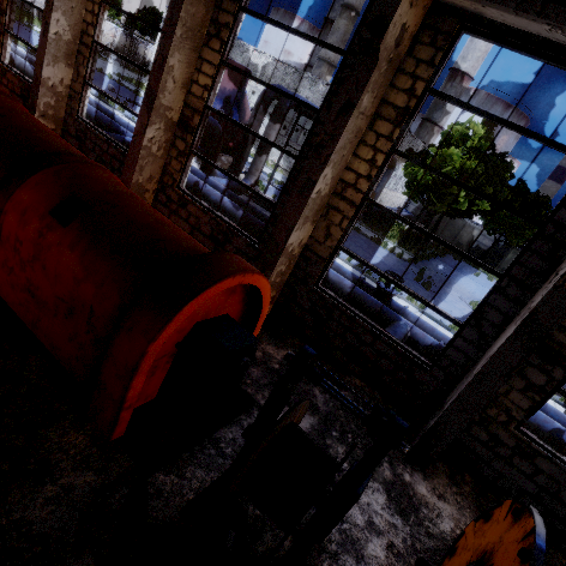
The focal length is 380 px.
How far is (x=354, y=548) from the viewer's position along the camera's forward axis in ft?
15.6

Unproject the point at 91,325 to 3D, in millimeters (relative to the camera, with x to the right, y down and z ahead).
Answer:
(-2325, 526, 4634)

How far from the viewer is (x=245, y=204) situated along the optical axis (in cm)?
1406

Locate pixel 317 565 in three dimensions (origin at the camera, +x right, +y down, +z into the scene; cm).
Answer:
(40, 334, 435)

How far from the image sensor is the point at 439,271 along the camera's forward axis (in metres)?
27.9

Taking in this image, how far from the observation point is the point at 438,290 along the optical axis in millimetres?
22318

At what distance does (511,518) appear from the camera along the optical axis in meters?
3.76

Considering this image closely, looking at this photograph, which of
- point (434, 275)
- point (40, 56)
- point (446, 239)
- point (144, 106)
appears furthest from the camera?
point (446, 239)

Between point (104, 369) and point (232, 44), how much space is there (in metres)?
7.71

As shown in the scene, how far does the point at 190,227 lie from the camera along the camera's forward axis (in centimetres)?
981

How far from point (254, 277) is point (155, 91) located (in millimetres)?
6202

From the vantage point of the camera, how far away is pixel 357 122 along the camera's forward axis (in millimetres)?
6981

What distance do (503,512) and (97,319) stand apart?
5.03 m

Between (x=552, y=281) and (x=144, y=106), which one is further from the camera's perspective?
(x=144, y=106)

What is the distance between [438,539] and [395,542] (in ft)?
2.92

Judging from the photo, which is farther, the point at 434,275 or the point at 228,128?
the point at 434,275

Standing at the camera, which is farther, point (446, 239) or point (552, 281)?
point (446, 239)

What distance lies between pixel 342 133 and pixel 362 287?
20.2ft

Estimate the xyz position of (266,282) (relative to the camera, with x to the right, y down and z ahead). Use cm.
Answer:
(-22, 0, 532)

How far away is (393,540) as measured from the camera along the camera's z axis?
5141 millimetres

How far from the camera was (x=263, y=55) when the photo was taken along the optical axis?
114ft

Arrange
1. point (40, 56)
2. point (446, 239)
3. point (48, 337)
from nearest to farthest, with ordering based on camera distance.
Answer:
point (48, 337) < point (40, 56) < point (446, 239)

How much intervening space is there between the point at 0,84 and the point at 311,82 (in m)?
24.8
